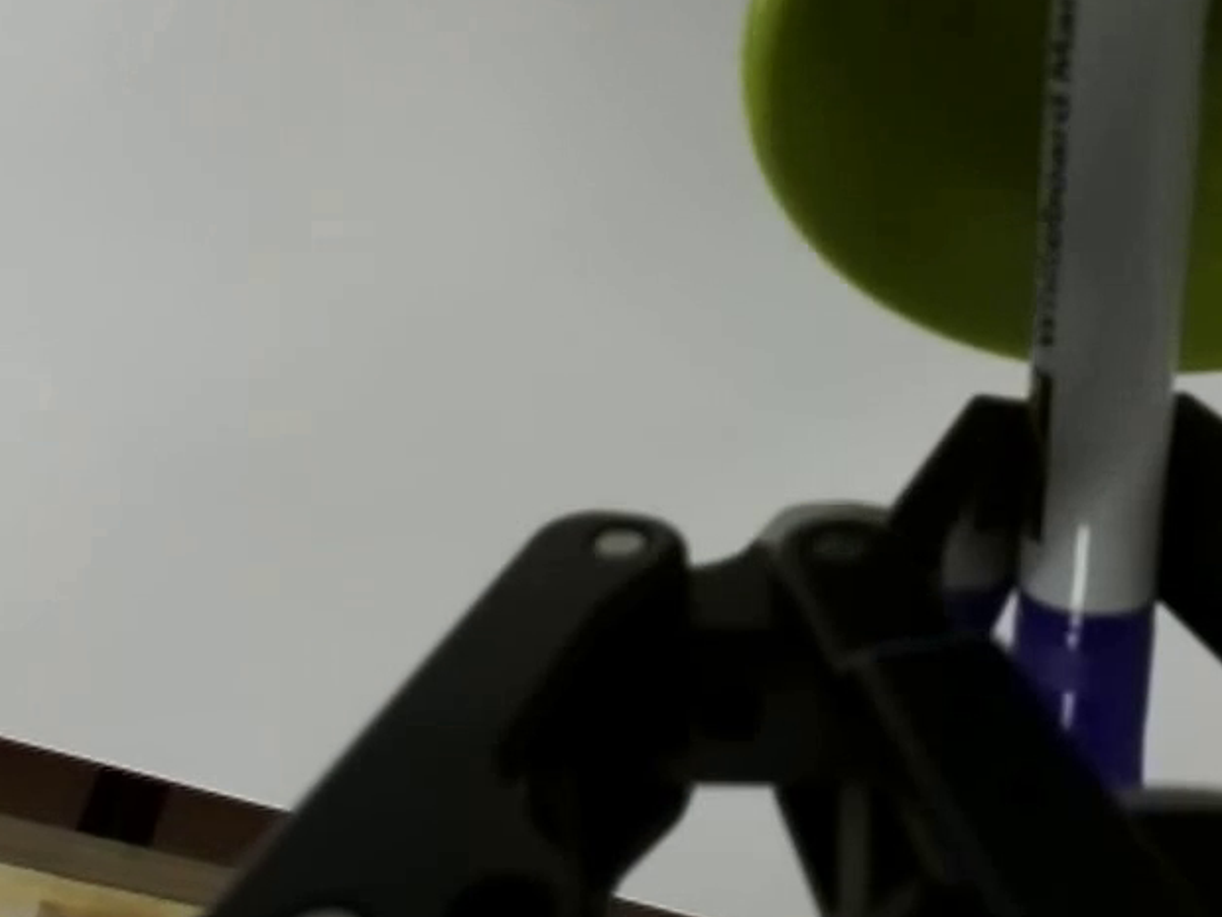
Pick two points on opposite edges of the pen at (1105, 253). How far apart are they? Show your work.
Real span: about 1.5 cm
Edges: (1040, 248), (1187, 260)
Apparent span = sqrt((1187 - 1040)^2 + (260 - 248)^2) = 147 px
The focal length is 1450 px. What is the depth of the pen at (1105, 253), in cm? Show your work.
Distance from the camera = focal length * real span / apparent span = 1450 * 1.5 / 147 = 14.8 cm
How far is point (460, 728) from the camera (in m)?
0.100
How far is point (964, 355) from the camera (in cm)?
33.2
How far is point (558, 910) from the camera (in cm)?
8.6
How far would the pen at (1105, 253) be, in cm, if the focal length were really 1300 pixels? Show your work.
Distance from the camera = focal length * real span / apparent span = 1300 * 1.5 / 147 = 13.3 cm
